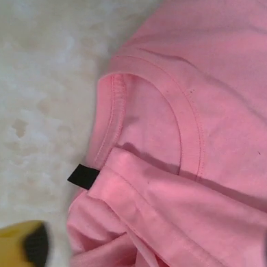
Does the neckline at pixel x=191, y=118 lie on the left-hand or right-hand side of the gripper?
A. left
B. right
B. right

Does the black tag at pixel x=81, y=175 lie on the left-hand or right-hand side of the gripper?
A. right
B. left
B. left

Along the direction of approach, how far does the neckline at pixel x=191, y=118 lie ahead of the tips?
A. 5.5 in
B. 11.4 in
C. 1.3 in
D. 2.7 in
A. 5.5 in

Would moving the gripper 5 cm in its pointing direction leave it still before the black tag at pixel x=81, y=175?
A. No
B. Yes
B. Yes

